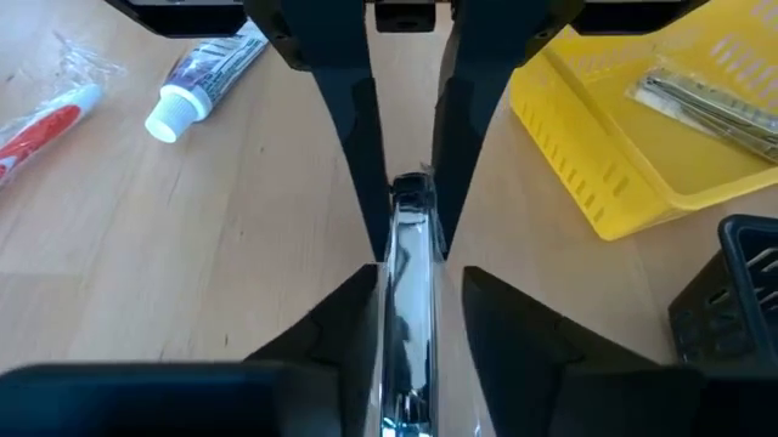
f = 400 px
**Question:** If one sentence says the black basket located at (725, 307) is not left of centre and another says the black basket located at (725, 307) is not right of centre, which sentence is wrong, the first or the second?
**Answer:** The second

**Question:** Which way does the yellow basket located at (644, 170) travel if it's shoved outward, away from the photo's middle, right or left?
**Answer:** Right

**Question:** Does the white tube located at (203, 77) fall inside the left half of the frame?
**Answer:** Yes

